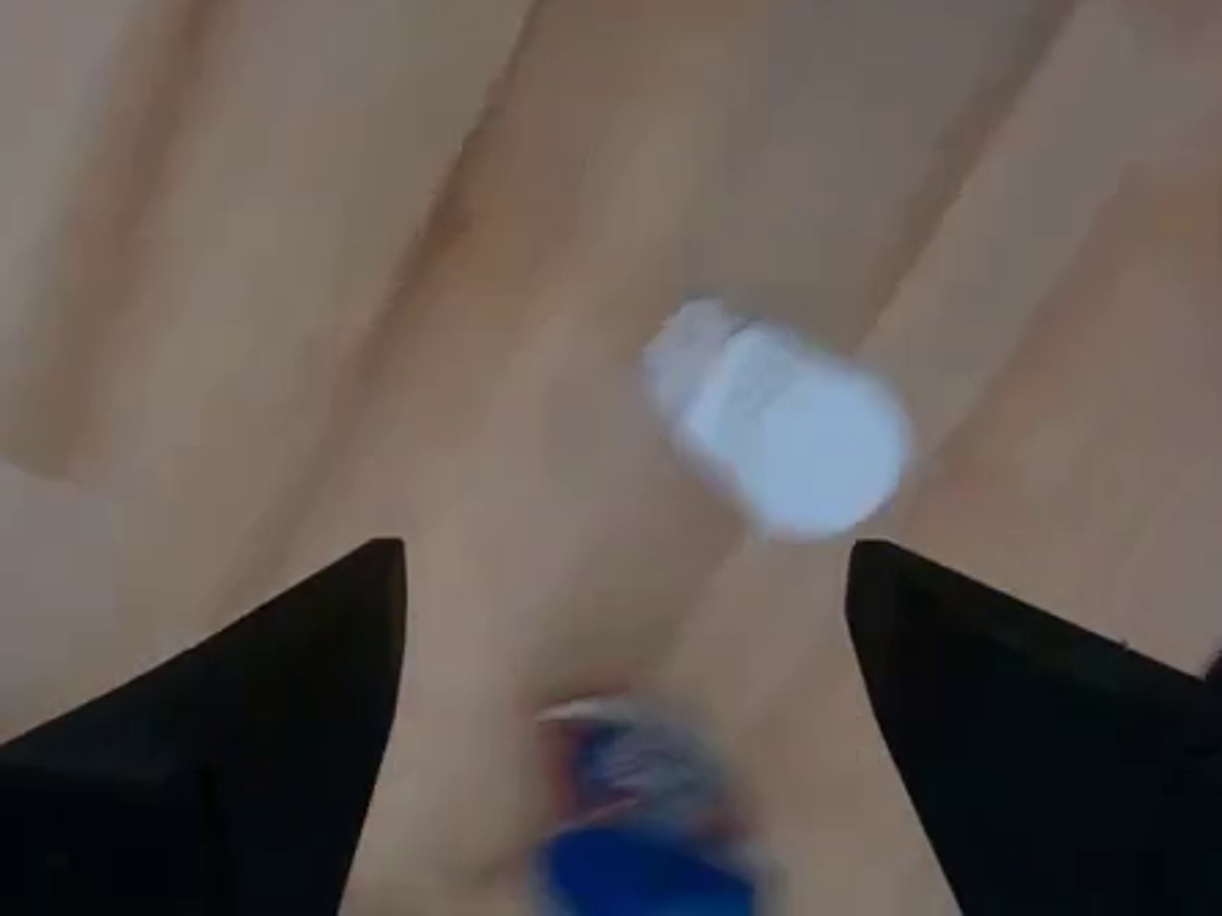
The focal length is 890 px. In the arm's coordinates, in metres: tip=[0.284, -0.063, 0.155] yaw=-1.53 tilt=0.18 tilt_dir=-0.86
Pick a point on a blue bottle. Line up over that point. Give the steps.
Blue bottle: at (635, 786)
Where the gripper would land: (514, 364)
Error right in the picture ≈ 0.032 m
Error up in the picture ≈ -0.123 m
Picture right, in the arm's axes = (cos(yaw), sin(yaw)) = (cos(-1.53), sin(-1.53)) = (0.041, -0.999)
Picture up, in the arm's axes = (-sin(yaw), cos(yaw)) = (0.999, 0.041)
Move = error right × picture right + error up × picture up = 0.032 × (0.041, -0.999) + (-0.123) × (0.999, 0.041) = (-0.122, -0.037) m
Target = tip + move = (0.284, -0.063) + (-0.122, -0.037) = (0.162, -0.100) m
Length of the move = √((-0.122)² + (-0.037)²) = 0.127 m
Lined up before moving (within 0.02 m)? 0.127 ≥ 0.02, so no
